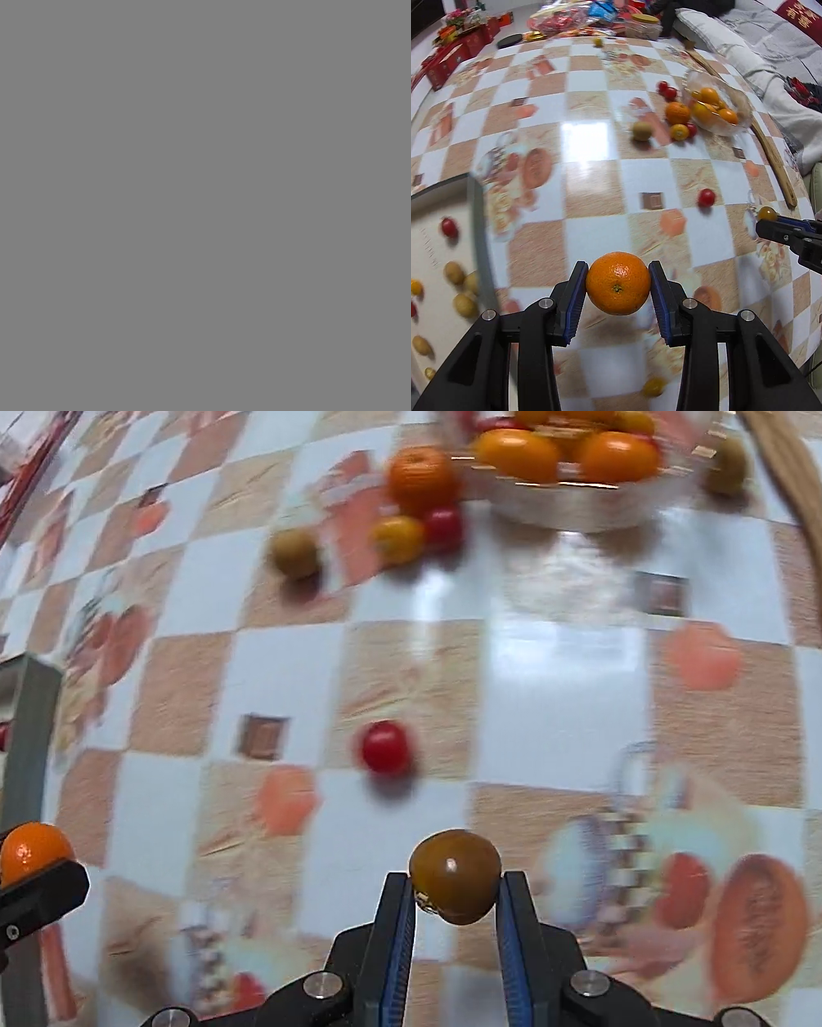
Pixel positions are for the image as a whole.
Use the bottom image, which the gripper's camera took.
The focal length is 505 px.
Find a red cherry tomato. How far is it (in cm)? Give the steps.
Position in the image: (385, 745)
Edge pixels: (385, 720), (385, 774)
Apparent size = 774 - 720 = 54 px
Real size ≈ 2.0 cm
Depth = focal length * real size / apparent size = 505 * 2.0 / 54 = 18.7 cm
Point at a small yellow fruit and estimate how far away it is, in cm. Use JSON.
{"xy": [398, 536], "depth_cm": 19.5}
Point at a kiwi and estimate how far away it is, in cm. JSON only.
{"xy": [295, 551], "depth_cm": 20.6}
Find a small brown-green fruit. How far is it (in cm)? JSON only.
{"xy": [454, 875], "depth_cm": 11.3}
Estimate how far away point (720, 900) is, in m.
0.15
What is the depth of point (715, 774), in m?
0.16
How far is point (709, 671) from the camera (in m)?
0.17
